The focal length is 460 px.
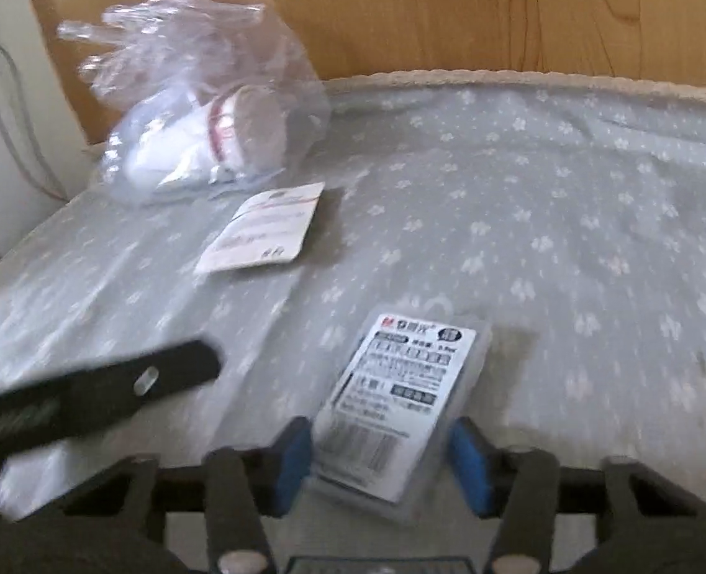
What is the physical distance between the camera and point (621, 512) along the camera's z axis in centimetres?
5.9

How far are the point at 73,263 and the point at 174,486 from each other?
0.360 metres

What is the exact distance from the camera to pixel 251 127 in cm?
34.1

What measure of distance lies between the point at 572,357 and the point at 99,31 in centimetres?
50.0

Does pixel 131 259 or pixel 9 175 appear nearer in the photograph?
pixel 131 259

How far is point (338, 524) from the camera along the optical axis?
0.135m

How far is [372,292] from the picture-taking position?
8.74 inches

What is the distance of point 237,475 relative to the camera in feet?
0.261

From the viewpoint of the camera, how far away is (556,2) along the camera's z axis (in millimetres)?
288

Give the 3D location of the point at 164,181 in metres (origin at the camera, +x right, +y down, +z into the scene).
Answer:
(-0.170, -0.096, 0.380)

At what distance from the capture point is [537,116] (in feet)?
1.141

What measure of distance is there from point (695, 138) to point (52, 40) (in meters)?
0.738

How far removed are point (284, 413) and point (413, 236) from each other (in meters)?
0.126

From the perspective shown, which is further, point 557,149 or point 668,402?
point 557,149

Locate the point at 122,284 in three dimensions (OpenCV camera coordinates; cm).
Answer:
(-16.6, -0.4, 29.9)

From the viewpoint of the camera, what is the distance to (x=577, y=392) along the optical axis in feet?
0.493

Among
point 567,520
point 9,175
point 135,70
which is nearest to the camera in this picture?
point 567,520

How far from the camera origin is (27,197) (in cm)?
58.9

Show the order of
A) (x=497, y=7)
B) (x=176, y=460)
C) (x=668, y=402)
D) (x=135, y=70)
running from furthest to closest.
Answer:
(x=135, y=70) > (x=497, y=7) > (x=176, y=460) > (x=668, y=402)

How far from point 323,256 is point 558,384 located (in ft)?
0.484

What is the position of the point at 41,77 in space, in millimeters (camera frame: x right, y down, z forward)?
(-456, -309, 496)

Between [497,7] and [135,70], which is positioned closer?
[497,7]

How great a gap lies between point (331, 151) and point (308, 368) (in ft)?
0.791
